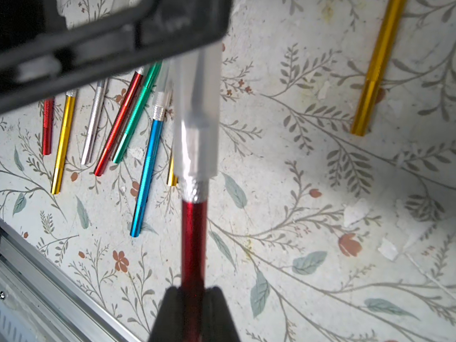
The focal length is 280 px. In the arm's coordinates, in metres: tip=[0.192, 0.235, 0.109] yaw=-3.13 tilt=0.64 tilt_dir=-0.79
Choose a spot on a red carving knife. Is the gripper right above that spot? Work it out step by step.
Red carving knife: pixel (194, 240)
Going straight down, the gripper lands at: (269, 224)
Offset right in the picture ≈ 0.006 m (measured parallel to the ground, though from here the point appears left of the landing spot)
Offset up in the picture ≈ 0.026 m (measured parallel to the ground, though from here the point appears below the landing spot)
Picture right, in the arm's axes = (cos(yaw), sin(yaw)) = (cos(-3.13), sin(-3.13)) = (-1.000, -0.012)
Picture up, in the arm's axes = (-sin(yaw), cos(yaw)) = (0.012, -1.000)
Move = offset right × picture right + offset up × picture up = 0.006 × (-1.000, -0.012) + 0.026 × (0.012, -1.000) = (-0.006, -0.026) m
Target = tip + move = (0.192, 0.235) + (-0.006, -0.026) = (0.186, 0.209) m
Distance to move = √((-0.006)² + (-0.026)²) = 0.027 m
Lined up (within 0.02 m)? 0.027 ≥ 0.02, so no
